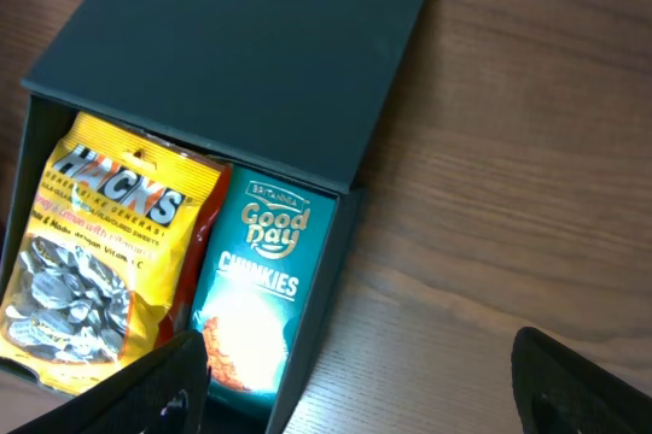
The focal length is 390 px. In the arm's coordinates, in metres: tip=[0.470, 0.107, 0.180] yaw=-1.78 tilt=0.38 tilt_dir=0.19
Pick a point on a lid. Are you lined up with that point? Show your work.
Lid: at (254, 77)
Spot straight below the gripper: (395, 244)
Gap right in the picture ≈ -0.078 m
Gap up in the picture ≈ 0.101 m
Picture right, in the arm's axes = (cos(yaw), sin(yaw)) = (cos(-1.78), sin(-1.78)) = (-0.208, -0.978)
Picture up, in the arm's axes = (-sin(yaw), cos(yaw)) = (0.978, -0.208)
Move = gap right × picture right + gap up × picture up = -0.078 × (-0.208, -0.978) + 0.101 × (0.978, -0.208) = (0.115, 0.055) m
Target = tip + move = (0.470, 0.107) + (0.115, 0.055) = (0.585, 0.162) m
Distance to move = √(0.115² + 0.055²) = 0.127 m
Lined up (within 0.02 m)? 0.127 ≥ 0.02, so no
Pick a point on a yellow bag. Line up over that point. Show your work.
Yellow bag: at (124, 186)
Spot straight below the gripper: (395, 244)
Gap right in the picture ≈ -0.159 m
Gap up in the picture ≈ 0.040 m
Picture right, in the arm's axes = (cos(yaw), sin(yaw)) = (cos(-1.78), sin(-1.78)) = (-0.208, -0.978)
Picture up, in the arm's axes = (-sin(yaw), cos(yaw)) = (0.978, -0.208)
Move = gap right × picture right + gap up × picture up = -0.159 × (-0.208, -0.978) + 0.040 × (0.978, -0.208) = (0.072, 0.147) m
Target = tip + move = (0.470, 0.107) + (0.072, 0.147) = (0.542, 0.254) m
Distance to move = √(0.072² + 0.147²) = 0.164 m
Lined up before moving (within 0.02 m)? 0.164 ≥ 0.02, so no
